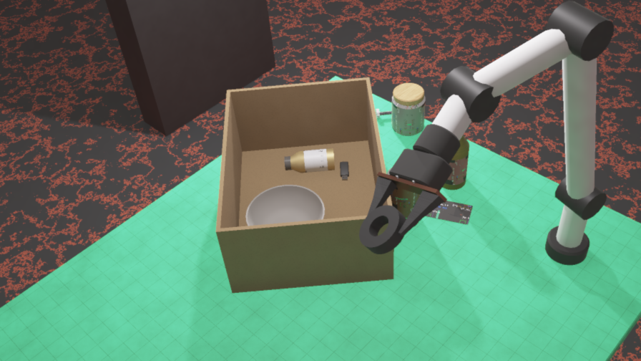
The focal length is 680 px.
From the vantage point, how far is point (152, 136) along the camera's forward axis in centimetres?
260.0

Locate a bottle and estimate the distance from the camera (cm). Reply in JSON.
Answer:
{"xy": [310, 161], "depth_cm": 144.5}

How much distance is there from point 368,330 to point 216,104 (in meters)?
1.702

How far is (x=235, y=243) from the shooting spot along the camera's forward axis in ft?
3.829

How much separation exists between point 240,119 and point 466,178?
498 mm

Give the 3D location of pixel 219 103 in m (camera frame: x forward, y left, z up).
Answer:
(2.720, 0.404, 0.307)

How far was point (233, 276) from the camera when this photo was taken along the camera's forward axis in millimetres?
1228

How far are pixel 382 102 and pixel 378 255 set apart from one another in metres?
0.542

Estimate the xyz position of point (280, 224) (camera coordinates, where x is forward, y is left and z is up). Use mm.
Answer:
(1145, 67, -74)

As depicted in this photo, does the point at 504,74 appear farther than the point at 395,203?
No

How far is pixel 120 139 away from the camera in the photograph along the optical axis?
2601 mm

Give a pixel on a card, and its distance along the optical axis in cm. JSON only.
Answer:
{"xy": [452, 212], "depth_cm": 136.6}

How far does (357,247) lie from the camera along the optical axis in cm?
119.0

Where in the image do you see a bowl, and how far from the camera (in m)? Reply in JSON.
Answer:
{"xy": [285, 205], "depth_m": 1.393}

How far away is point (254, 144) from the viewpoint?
1530 millimetres

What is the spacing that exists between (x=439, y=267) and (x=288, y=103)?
474 millimetres

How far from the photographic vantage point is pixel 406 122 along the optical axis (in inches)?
59.49

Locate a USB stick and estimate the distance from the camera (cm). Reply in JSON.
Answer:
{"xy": [344, 170], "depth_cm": 146.1}

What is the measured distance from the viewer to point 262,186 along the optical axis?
1456mm

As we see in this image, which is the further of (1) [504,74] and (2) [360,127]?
(2) [360,127]

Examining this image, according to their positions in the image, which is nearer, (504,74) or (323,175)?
(504,74)
